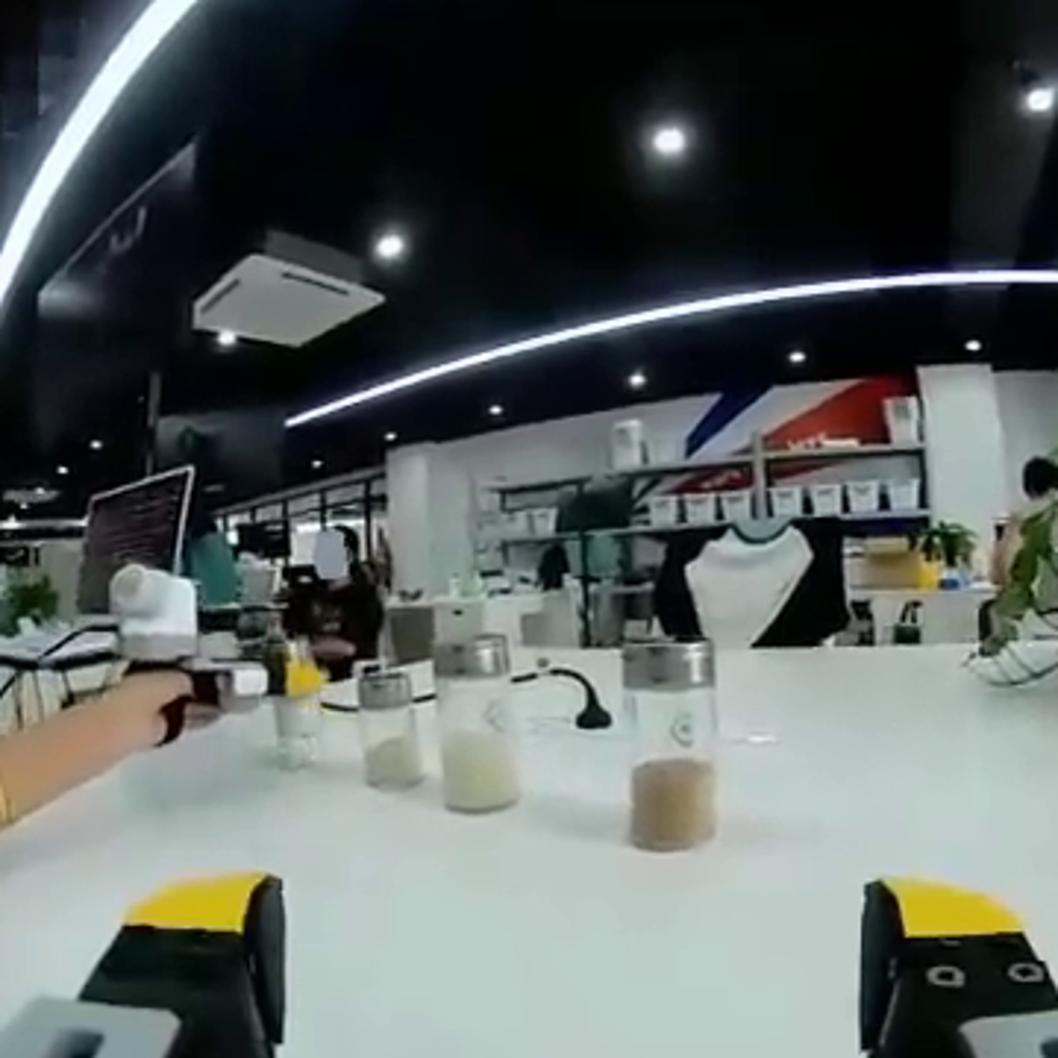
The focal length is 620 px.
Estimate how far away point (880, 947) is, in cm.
8.3
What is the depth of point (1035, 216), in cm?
226.6
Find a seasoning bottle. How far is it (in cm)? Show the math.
Location: (668, 674)
Edge pixels: (635, 748), (711, 745)
Size in the image = √((711 − 635)² + (748 − 745)²) = 76 px
True size ≈ 4.4 cm
Distance = focal length × true size / size in the image = 620 × 4.4 / 76 = 35.9 cm
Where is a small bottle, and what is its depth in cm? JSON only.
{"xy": [386, 697], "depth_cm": 46.9}
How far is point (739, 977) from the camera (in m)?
0.21
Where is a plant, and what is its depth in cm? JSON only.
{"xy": [947, 542], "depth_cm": 266.8}
